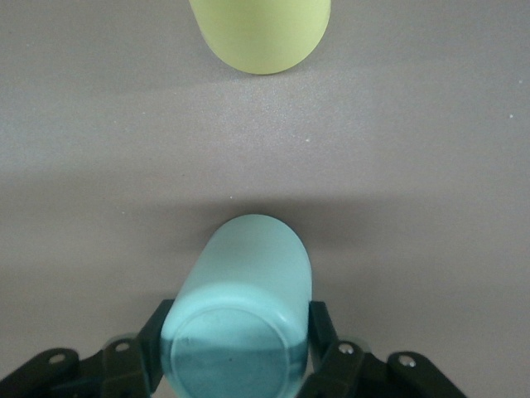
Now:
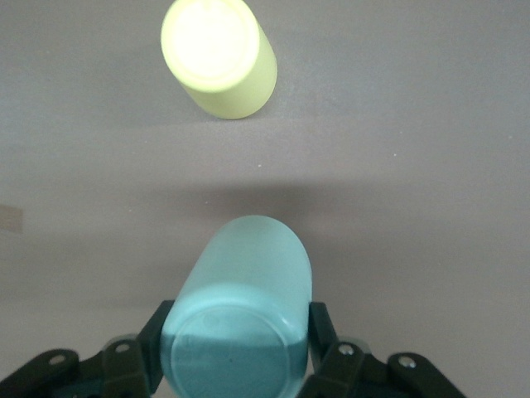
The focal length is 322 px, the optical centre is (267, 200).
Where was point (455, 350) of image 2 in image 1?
out of view
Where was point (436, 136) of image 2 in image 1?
out of view
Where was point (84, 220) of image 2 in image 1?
[60, 226]
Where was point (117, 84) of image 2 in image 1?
[103, 33]
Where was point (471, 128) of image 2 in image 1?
out of view
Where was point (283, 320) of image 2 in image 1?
moved
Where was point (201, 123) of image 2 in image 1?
[220, 82]
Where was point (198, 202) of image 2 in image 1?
[216, 196]
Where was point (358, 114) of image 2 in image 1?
[447, 60]
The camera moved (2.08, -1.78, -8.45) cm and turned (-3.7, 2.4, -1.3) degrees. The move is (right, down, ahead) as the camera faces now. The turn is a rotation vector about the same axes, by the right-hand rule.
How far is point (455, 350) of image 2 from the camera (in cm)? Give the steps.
Same point in image 1: out of view, so can't triangulate
Depth ~ 29.4 cm
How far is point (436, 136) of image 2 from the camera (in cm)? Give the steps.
Same point in image 1: out of view, so can't triangulate
Depth ~ 26.3 cm
